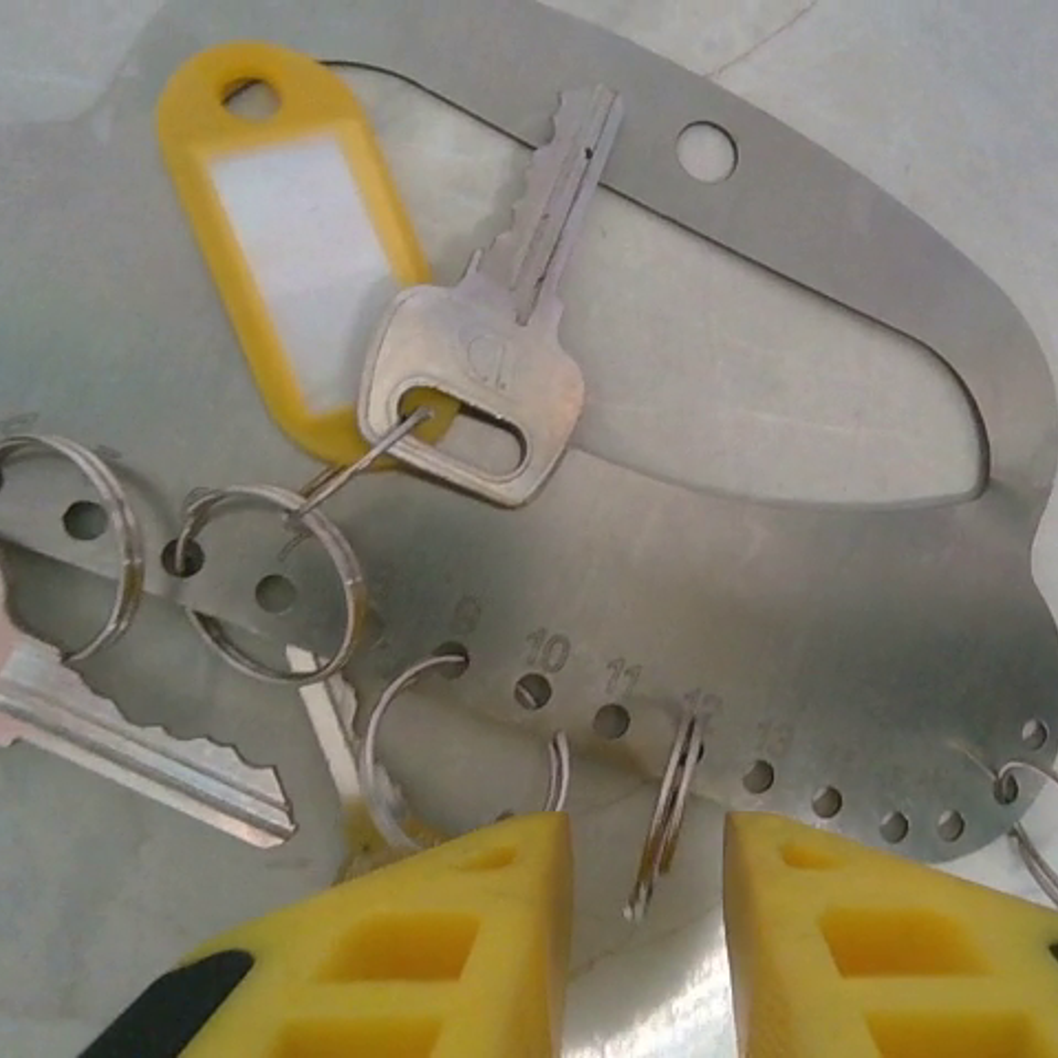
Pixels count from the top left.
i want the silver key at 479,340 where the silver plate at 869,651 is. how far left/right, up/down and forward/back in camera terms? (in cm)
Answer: 4.9 centimetres to the right, then 3.8 centimetres down, then 1.2 centimetres forward
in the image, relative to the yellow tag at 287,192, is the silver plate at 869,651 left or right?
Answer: right
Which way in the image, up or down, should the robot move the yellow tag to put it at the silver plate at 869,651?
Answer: down
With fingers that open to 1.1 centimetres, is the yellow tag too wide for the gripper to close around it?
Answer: yes
